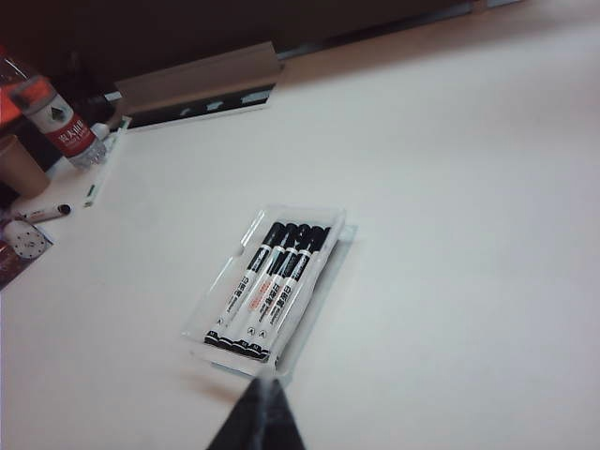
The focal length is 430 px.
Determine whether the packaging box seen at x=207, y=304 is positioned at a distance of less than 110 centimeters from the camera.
Yes

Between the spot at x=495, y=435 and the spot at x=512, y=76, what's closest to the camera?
Looks like the spot at x=495, y=435.

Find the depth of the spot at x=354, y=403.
31.3 centimeters or so.

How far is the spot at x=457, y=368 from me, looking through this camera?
The depth is 30.4 centimeters.

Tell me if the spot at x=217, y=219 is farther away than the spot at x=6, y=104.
No

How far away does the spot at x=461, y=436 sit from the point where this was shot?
It's roughly 27.5 centimeters from the lens.

